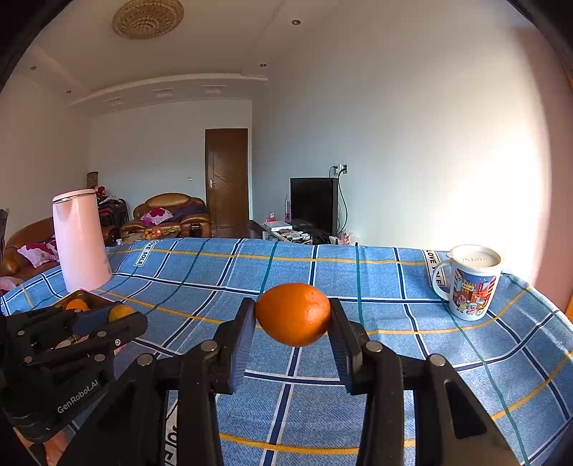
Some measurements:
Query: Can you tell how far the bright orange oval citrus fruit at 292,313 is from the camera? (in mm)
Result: 98 mm
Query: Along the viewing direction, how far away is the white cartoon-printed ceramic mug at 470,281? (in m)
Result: 0.227 m
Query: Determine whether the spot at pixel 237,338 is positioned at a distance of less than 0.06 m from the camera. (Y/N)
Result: N
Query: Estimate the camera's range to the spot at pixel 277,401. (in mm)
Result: 162 mm
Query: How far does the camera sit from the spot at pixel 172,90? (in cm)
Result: 278.2 cm
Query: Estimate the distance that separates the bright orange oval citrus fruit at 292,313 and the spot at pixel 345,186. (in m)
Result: 1.708 m
